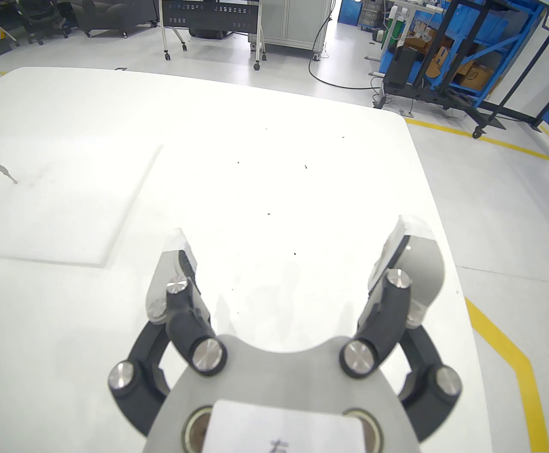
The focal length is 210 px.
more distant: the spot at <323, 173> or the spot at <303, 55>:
the spot at <303, 55>
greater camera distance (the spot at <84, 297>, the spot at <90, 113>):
the spot at <90, 113>
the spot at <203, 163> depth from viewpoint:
303 mm
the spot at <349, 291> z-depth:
217 mm
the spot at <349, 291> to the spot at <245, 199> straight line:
169 mm
